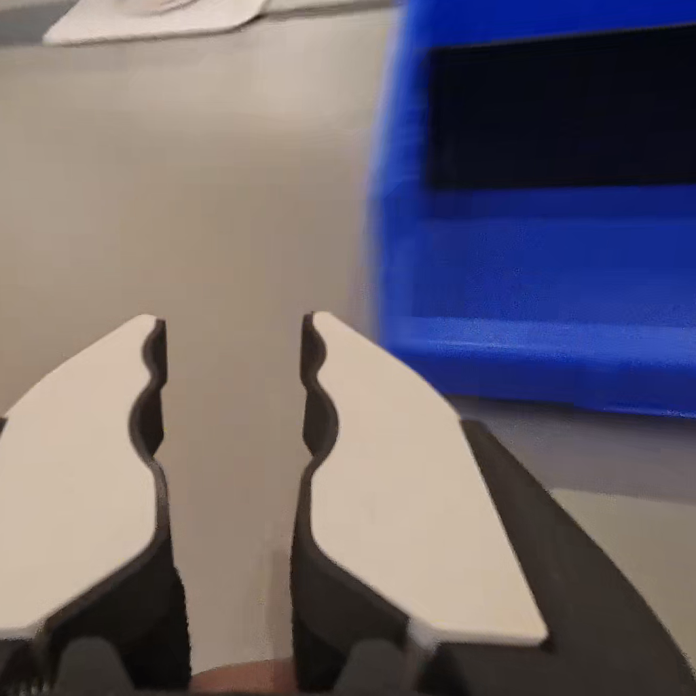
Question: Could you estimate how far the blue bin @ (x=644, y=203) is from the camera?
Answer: The blue bin @ (x=644, y=203) sits 29.9 cm from the camera.

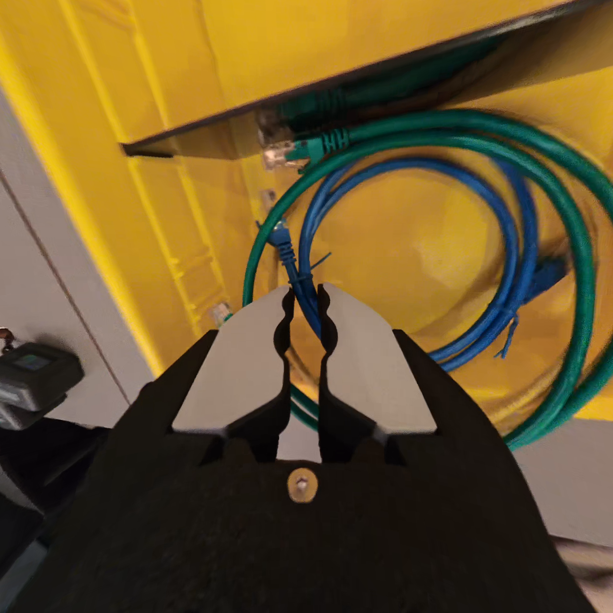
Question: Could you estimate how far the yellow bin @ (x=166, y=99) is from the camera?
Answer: The yellow bin @ (x=166, y=99) sits 11.3 cm from the camera.

